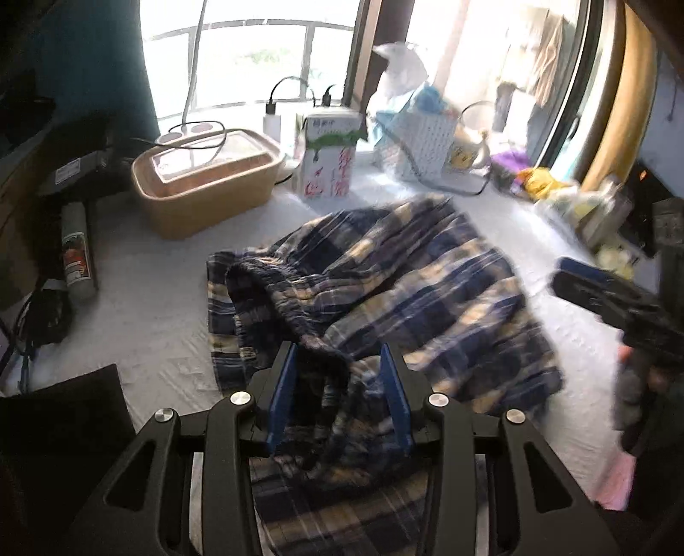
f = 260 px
- Which one is closer up, the spot at pixel (259, 446) or the spot at pixel (286, 67)?
Options: the spot at pixel (286, 67) | the spot at pixel (259, 446)
- the spot at pixel (259, 446)
- Check the photo: how much farther is the spot at pixel (321, 69) than the spot at pixel (147, 247)?
Options: 5.28 m | 11.18 m | 2.49 m | 1.18 m
- 1.18 m
- Which is more close to camera, the spot at pixel (505, 129) or the spot at pixel (343, 197)?
Options: the spot at pixel (343, 197) | the spot at pixel (505, 129)
- the spot at pixel (343, 197)
- camera to the spot at pixel (470, 81) distance pls
Options: 1.45 m | 2.48 m
- 1.45 m
- I need the actual distance from the spot at pixel (343, 197) to the spot at pixel (259, 446), not the on-screen one.
Options: 0.59 m | 0.15 m | 1.19 m | 0.30 m
- 0.30 m
- Measure the straight-line distance from the spot at pixel (286, 67) to the spot at pixel (505, 129).
Options: 1.61 m | 2.65 m
- 1.61 m
